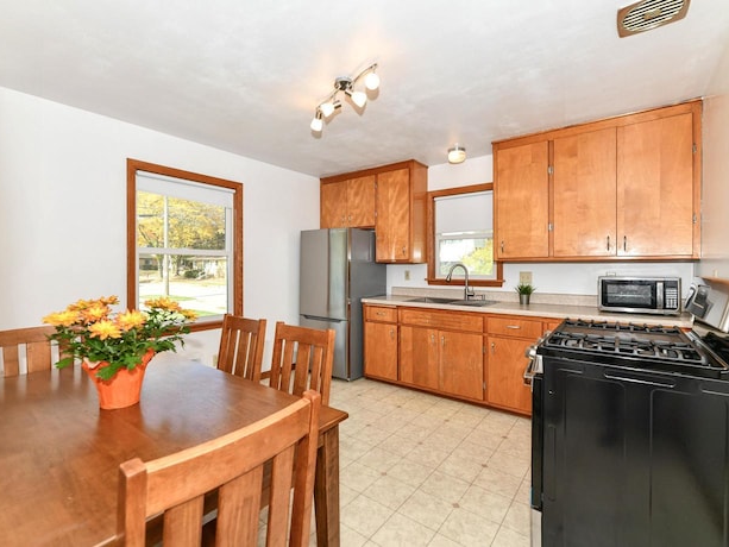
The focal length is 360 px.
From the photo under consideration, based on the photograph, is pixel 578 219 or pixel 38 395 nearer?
pixel 38 395

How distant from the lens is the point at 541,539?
1443mm

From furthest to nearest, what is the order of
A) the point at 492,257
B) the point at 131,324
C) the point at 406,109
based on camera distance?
the point at 492,257 > the point at 406,109 > the point at 131,324

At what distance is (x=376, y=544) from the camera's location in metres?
1.64

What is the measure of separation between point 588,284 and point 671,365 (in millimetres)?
2057

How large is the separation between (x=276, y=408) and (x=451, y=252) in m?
3.04

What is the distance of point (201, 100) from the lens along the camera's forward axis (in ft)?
8.12

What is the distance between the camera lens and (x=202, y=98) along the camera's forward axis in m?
2.44

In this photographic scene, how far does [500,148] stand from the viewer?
3.21m

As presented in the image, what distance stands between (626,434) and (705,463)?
23 centimetres

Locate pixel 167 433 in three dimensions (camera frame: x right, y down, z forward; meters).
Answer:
(-0.62, 0.50, 1.14)

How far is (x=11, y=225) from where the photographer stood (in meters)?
2.35

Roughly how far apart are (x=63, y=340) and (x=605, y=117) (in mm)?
3512

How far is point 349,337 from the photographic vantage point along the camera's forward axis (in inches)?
152

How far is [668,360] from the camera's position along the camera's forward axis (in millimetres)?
1273

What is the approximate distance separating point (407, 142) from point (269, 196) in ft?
5.33

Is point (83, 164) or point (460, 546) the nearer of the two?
point (460, 546)

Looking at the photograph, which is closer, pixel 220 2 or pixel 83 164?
pixel 220 2

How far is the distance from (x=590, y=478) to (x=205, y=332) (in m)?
3.11

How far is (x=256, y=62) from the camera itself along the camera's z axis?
2.02 meters

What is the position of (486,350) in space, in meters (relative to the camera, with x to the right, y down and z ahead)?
(1.05, 0.66, 3.08)

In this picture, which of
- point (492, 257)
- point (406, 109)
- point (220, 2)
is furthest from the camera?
point (492, 257)

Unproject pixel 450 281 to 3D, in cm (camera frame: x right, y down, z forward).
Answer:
(93, 8, 390)
